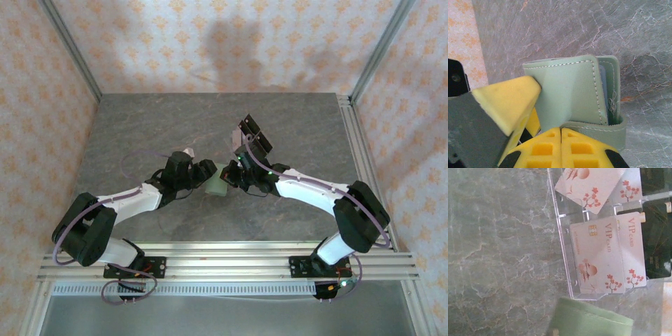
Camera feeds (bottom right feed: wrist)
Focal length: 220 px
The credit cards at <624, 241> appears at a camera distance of twenty-four centimetres.
